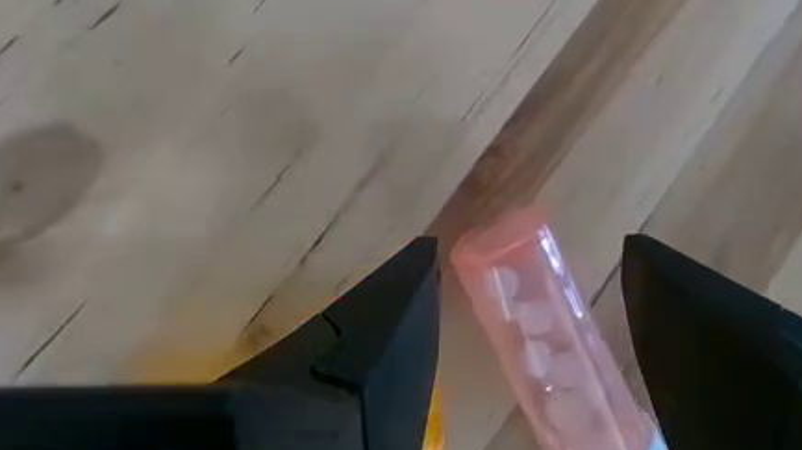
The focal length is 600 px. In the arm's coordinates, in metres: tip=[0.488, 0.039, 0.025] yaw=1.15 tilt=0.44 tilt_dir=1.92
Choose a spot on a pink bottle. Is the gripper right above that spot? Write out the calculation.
Pink bottle: pixel (543, 341)
Going straight down, the gripper lands at: (506, 239)
Gap right in the image: about 0.009 m
Gap up in the image: about -0.022 m
Image right, in the arm's axes = (cos(yaw), sin(yaw)) = (cos(1.15), sin(1.15)) = (0.408, 0.913)
Image up, in the arm's axes = (-sin(yaw), cos(yaw)) = (-0.913, 0.408)
Move = gap right * image right + gap up * image up = 0.009 * (0.408, 0.913) + (-0.022) * (-0.913, 0.408) = (0.024, -0.001) m
Goal = tip + move = (0.488, 0.039) + (0.024, -0.001) = (0.512, 0.038) m
Length of the move = sqrt(0.024^2 + (-0.001)^2) = 0.024 m
Lined up (within 0.02 m)? 0.024 >= 0.02, so no
